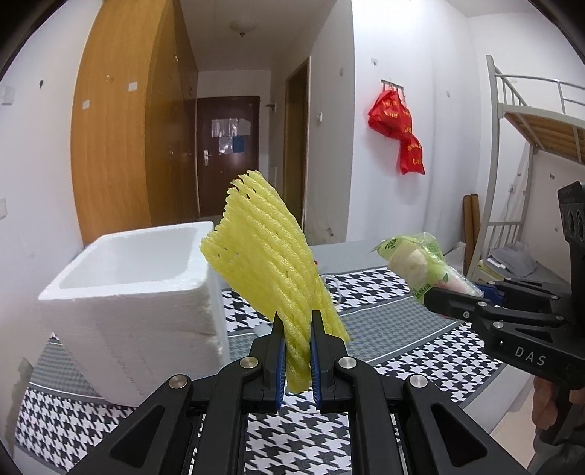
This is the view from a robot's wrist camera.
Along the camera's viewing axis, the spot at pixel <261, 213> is 108 mm out.
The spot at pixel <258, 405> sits 62 mm from the camera.
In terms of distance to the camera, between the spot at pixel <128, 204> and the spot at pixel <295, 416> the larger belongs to the spot at pixel <128, 204>.
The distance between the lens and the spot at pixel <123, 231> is 1204 mm.
